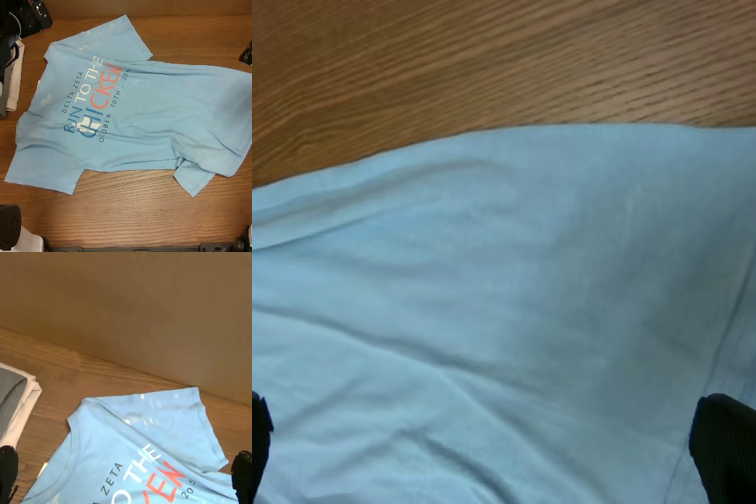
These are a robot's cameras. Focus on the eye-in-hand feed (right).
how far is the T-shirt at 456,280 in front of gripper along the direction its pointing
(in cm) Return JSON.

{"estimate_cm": 16.9}

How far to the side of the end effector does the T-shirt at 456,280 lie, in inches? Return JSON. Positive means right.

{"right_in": -0.6}

